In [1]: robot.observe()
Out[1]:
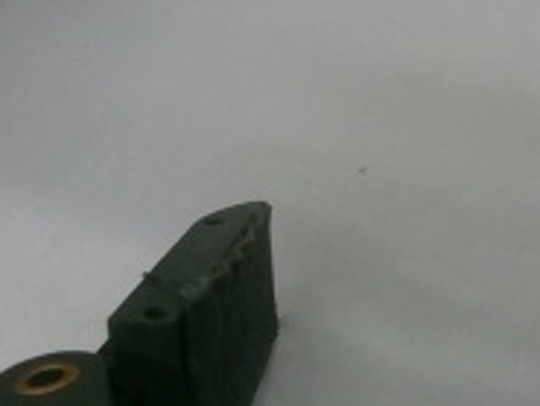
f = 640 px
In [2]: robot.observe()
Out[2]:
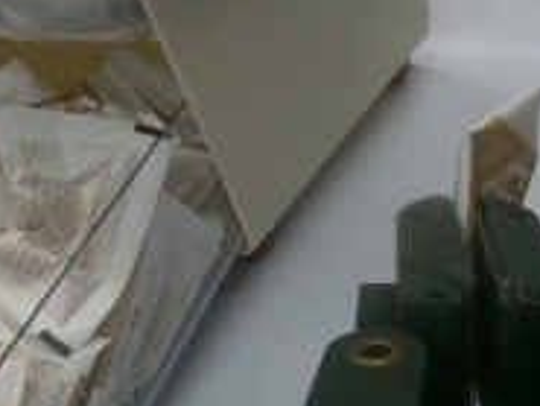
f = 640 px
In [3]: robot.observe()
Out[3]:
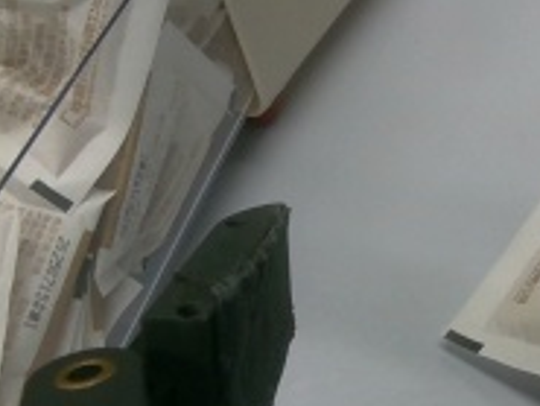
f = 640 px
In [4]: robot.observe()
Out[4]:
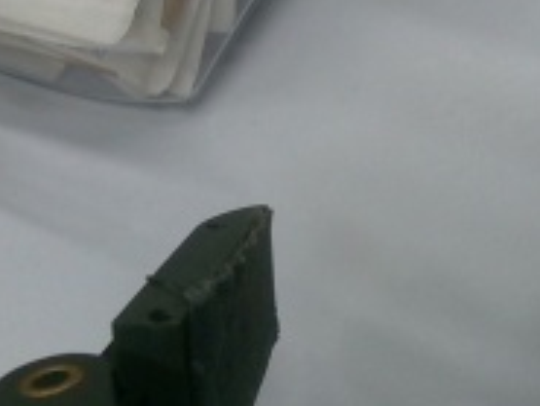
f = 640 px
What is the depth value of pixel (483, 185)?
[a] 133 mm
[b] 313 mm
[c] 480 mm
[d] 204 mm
a
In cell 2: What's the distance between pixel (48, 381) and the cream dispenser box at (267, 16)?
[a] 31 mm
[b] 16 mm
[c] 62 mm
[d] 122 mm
d
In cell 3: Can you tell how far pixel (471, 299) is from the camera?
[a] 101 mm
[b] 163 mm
b
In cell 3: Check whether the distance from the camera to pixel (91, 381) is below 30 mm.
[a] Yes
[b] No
b
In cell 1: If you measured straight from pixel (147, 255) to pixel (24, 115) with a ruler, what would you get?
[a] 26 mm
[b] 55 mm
b
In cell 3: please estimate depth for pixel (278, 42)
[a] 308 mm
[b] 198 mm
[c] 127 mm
b
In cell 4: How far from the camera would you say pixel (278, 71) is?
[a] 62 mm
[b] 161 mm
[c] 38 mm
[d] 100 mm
b
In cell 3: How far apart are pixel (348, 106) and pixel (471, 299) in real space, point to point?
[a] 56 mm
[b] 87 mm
b
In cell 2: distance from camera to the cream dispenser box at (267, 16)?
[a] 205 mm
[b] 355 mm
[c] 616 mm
a
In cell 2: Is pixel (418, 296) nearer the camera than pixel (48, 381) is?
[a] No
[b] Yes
b
